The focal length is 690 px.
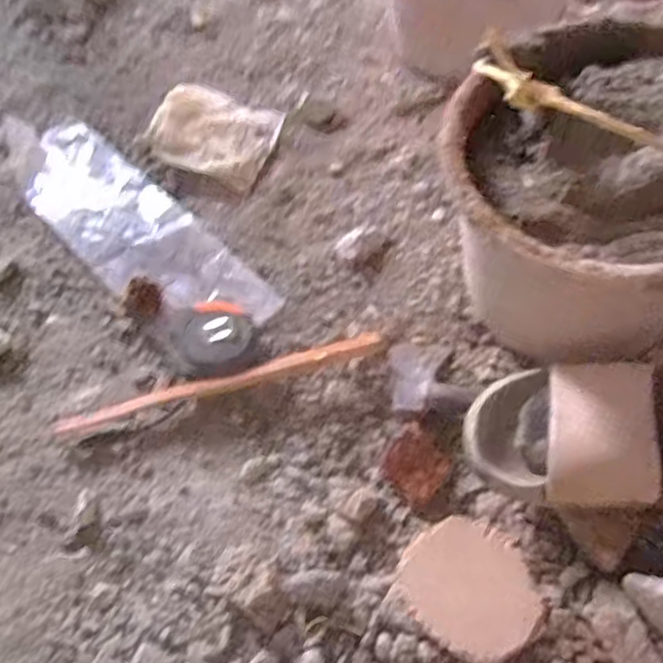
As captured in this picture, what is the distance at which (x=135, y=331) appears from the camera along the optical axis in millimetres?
618

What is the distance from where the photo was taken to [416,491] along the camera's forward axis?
53.8 centimetres

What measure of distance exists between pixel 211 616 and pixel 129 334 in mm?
257

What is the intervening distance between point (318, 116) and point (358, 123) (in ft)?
0.15

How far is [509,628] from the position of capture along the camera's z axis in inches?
19.21

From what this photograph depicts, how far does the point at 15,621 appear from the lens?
1.574 feet

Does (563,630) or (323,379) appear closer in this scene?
(563,630)

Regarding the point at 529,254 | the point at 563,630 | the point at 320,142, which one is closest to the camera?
the point at 529,254

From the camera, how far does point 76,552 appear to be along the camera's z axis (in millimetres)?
508

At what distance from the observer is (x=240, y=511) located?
0.53 m

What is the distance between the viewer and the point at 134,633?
18.68 inches

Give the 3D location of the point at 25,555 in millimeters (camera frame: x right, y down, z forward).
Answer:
(-225, 165, 506)

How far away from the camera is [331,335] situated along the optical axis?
2.070ft

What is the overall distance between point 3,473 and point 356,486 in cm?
27.6

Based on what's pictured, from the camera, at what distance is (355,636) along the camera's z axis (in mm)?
485

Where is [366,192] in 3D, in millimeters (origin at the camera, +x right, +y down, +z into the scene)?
(37, -146, 723)

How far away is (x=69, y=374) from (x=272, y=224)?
0.814ft

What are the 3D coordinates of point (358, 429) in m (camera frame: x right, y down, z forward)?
(0.023, 0.083, 0.584)

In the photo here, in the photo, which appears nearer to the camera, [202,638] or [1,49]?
[202,638]

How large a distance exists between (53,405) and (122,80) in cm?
42.4

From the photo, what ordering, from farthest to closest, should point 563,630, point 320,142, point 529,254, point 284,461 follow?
point 320,142 > point 284,461 > point 563,630 > point 529,254

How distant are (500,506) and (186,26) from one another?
0.68 metres

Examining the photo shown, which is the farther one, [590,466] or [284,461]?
[284,461]
